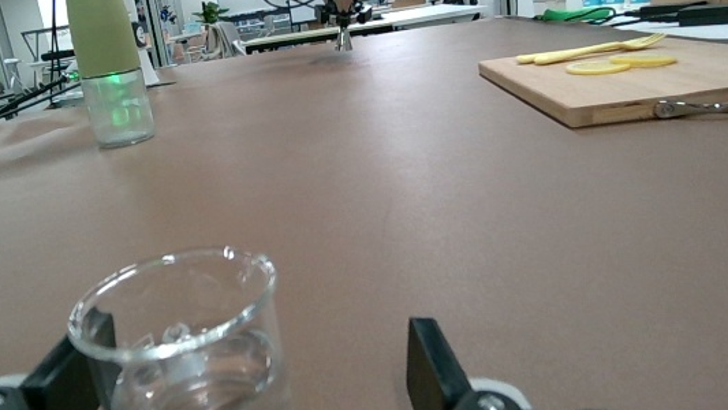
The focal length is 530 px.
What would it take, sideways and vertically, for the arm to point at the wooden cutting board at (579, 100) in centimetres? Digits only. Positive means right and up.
+23.9, +5.8

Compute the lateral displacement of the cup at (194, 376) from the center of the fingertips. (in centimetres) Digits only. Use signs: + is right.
-1.4

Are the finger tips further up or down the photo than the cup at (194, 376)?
up

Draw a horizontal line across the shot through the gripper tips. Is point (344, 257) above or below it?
above

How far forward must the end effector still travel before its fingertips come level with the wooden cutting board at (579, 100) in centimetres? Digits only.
26.6

